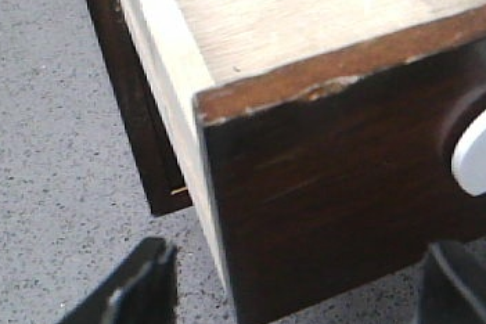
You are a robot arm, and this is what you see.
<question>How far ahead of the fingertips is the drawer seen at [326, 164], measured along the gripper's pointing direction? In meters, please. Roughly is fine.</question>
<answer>about 0.03 m</answer>
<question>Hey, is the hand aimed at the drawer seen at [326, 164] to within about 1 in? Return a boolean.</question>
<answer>true</answer>
